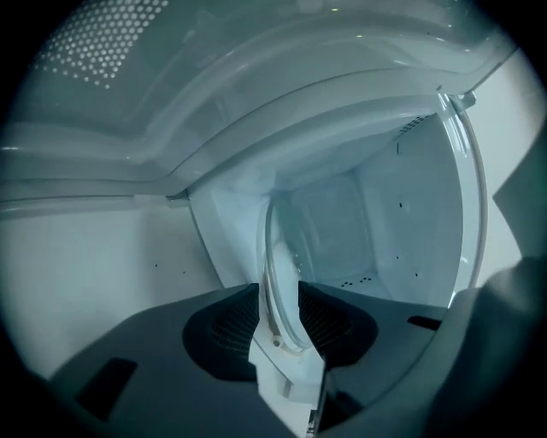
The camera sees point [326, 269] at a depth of 31.1 centimeters.
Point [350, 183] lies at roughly 28.5 centimeters from the camera.
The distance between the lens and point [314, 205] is 30.4 centimeters.
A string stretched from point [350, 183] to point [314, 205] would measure 10.8 centimeters.
